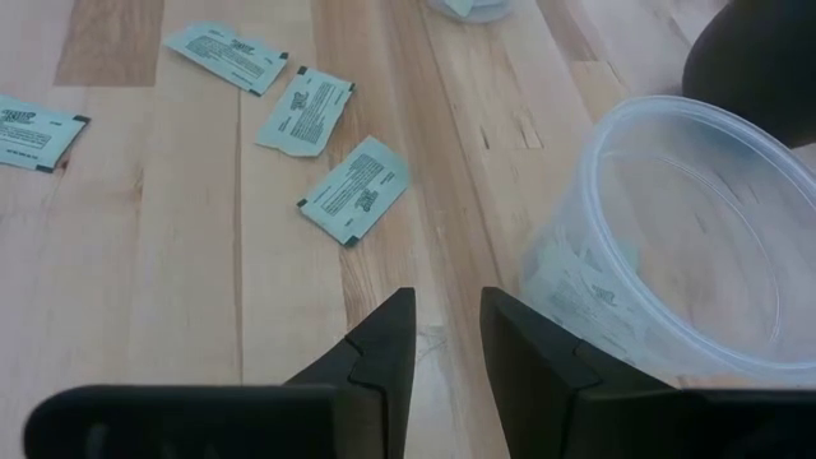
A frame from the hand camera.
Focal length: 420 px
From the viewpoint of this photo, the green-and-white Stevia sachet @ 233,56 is 239 mm away.
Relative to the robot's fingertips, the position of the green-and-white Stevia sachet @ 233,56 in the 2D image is higher.
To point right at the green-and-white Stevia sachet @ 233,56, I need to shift 113 mm left and 68 mm up.
